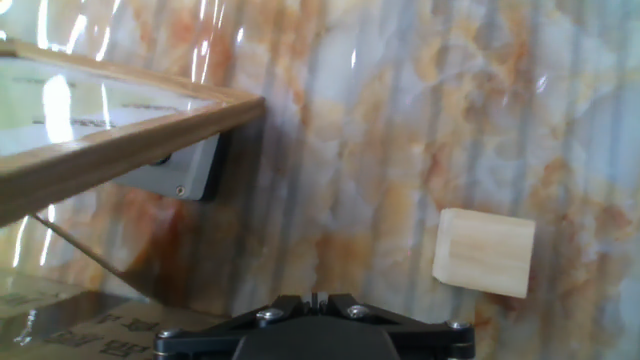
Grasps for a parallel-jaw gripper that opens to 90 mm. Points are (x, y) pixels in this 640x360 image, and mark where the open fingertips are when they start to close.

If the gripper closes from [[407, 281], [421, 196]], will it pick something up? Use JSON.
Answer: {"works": false, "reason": "misses"}

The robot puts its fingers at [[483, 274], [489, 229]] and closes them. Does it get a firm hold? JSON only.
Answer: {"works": false, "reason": "too_narrow"}

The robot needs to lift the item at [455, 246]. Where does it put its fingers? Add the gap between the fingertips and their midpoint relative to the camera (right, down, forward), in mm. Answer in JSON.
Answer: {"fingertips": [[469, 302], [483, 198]], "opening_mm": 85, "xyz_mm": [126, 61, 372]}

